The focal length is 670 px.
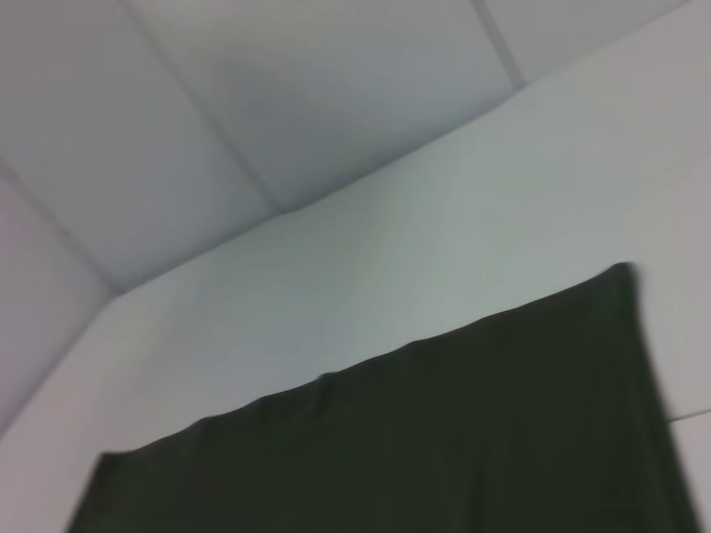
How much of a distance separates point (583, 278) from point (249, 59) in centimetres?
57.9

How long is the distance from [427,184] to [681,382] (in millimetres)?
456

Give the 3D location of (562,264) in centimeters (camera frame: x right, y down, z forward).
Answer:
(14.7, -0.3, 49.4)

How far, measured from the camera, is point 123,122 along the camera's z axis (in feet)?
3.218

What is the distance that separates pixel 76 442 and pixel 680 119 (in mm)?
694

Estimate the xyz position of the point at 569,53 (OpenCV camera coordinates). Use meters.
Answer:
(0.244, -0.254, 0.800)

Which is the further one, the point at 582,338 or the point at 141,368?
the point at 141,368

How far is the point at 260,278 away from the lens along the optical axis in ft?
2.753

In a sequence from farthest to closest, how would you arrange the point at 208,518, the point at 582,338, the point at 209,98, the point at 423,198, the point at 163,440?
the point at 209,98
the point at 423,198
the point at 163,440
the point at 208,518
the point at 582,338

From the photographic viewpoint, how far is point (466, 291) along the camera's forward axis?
53.8cm

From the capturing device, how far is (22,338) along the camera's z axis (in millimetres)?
1026

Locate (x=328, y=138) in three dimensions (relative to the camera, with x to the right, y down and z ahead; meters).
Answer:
(-0.046, -0.178, 0.915)

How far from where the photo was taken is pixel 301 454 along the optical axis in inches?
19.22

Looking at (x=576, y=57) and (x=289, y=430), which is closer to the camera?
(x=289, y=430)

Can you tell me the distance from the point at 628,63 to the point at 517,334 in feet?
1.370

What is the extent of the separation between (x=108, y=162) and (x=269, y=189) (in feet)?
0.845

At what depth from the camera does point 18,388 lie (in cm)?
99.1

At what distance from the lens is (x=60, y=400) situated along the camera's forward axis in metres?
0.909

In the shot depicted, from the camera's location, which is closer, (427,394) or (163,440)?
(427,394)

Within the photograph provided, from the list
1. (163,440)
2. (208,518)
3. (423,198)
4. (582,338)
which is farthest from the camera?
(423,198)

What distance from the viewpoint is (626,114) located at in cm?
63.3

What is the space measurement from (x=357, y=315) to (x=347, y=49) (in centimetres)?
39.0

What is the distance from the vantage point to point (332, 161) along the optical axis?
0.934m
